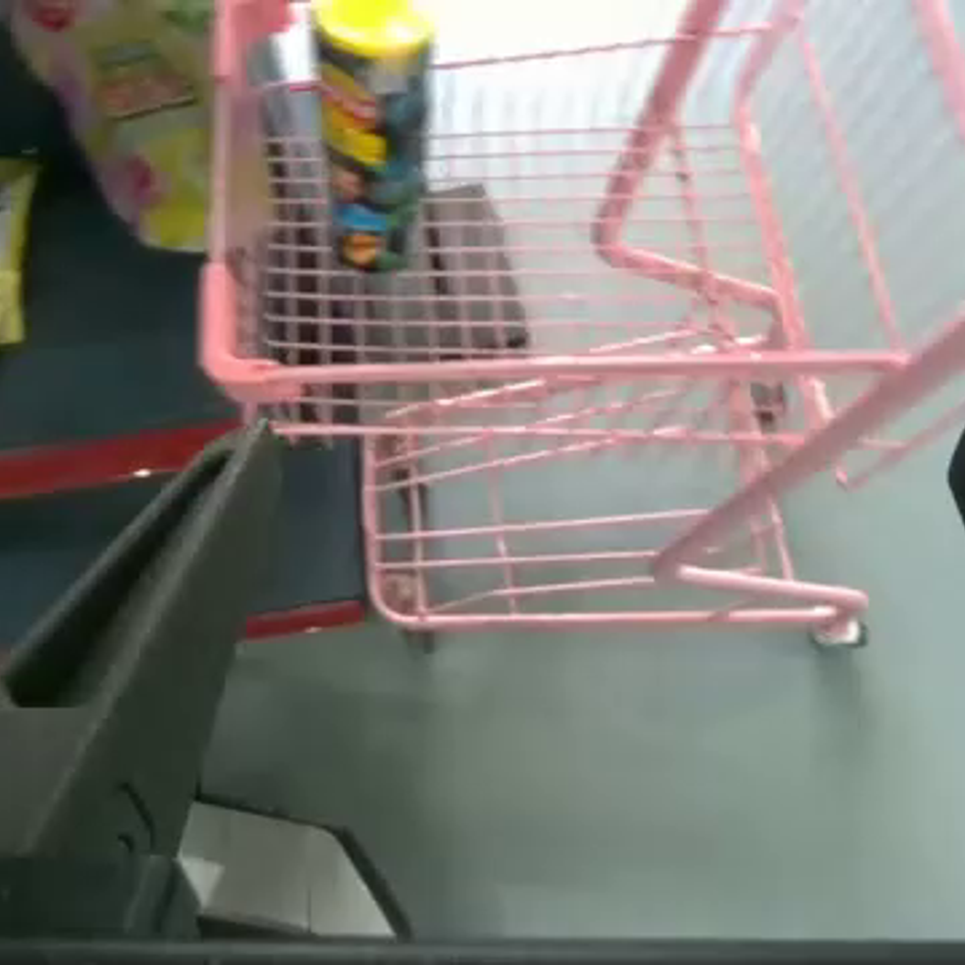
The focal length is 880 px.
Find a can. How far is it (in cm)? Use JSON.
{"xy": [376, 105], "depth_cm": 50.4}
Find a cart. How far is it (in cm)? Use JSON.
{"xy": [633, 298], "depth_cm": 128.2}
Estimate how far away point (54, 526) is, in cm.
108.1
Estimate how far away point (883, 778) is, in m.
1.109
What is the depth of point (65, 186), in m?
0.784
